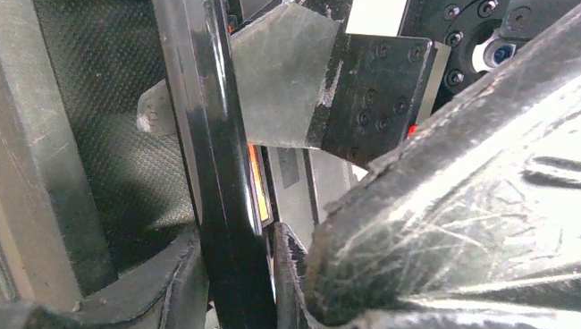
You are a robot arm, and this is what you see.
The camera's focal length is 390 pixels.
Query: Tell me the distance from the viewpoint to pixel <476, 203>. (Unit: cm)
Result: About 5.4 cm
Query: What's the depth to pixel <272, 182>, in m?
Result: About 0.174 m
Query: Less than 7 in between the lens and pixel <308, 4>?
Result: Yes
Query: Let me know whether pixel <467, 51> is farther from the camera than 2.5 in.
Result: Yes
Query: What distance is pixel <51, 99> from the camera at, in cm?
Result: About 10.6 cm
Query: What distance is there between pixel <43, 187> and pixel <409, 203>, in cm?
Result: About 10.2 cm
